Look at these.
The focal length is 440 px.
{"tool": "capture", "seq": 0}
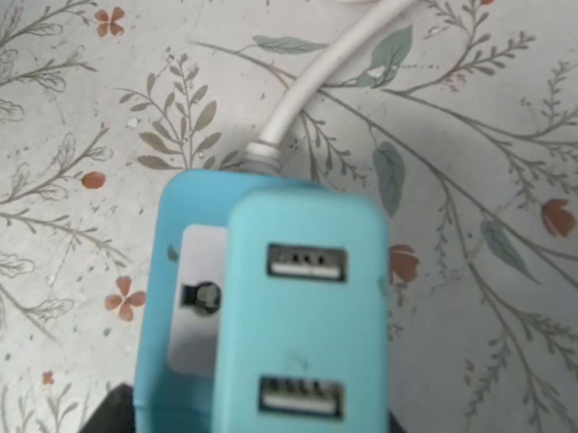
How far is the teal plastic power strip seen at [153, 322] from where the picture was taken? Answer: Close to 0.110 m.
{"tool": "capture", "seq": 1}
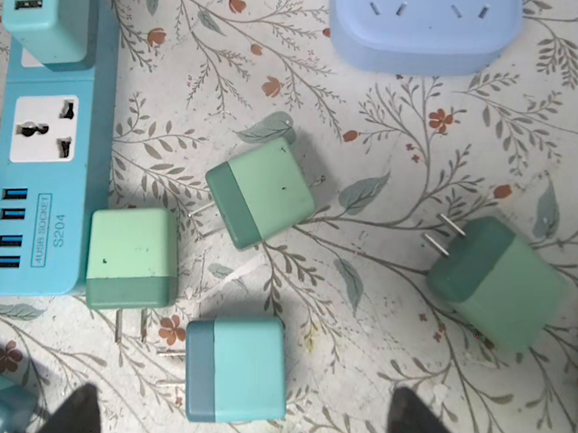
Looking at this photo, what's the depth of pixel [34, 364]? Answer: Around 0.228 m.
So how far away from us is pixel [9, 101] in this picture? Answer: Approximately 0.215 m.
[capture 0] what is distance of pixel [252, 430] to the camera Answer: Somewhere near 0.067 m.
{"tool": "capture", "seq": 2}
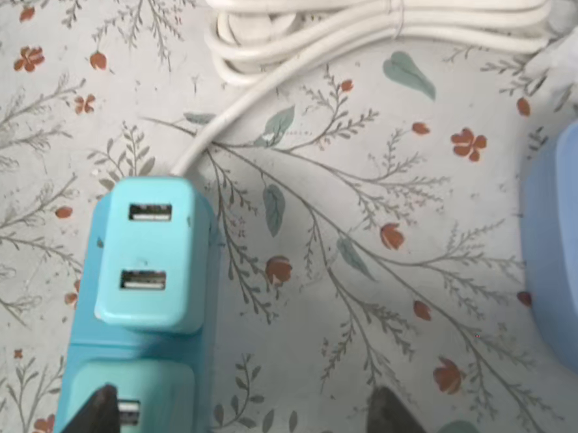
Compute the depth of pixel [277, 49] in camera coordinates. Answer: 0.205 m or so.
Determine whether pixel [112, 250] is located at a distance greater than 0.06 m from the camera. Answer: yes
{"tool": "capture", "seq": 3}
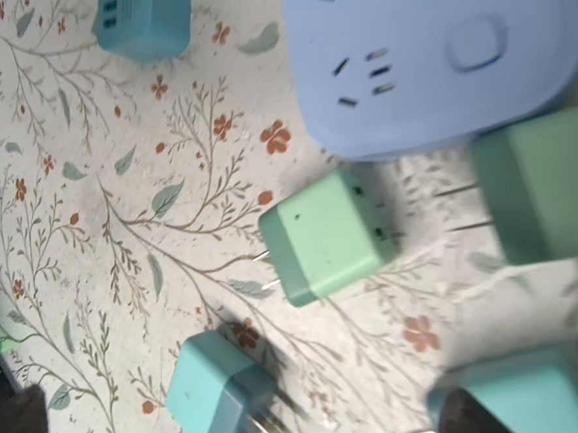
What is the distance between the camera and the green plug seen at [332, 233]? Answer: 0.180 m.
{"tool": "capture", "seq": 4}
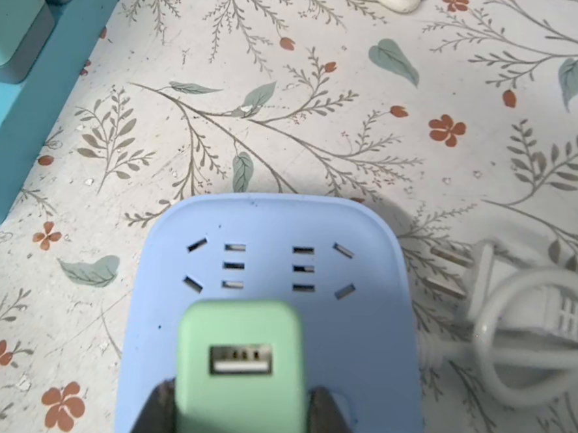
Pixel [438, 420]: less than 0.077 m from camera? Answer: no
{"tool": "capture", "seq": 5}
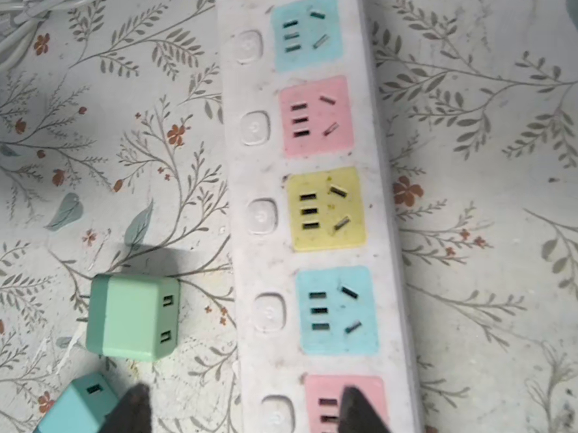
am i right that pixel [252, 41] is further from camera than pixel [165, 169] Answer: no
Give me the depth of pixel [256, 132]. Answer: It's roughly 0.219 m from the lens.
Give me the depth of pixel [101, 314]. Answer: 0.243 m from the camera.
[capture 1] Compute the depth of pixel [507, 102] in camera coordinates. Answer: Looks like 0.257 m.
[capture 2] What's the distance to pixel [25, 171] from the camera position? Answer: The camera is 0.204 m from pixel [25, 171].
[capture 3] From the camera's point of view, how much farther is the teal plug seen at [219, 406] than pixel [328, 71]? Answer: 0.039 m, approximately.
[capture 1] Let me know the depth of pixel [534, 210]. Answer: Roughly 0.250 m.
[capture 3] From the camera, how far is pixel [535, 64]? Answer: That's 0.139 m.
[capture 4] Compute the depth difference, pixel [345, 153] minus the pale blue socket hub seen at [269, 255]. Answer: By about 0.049 m.
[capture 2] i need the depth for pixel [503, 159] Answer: Close to 0.222 m.
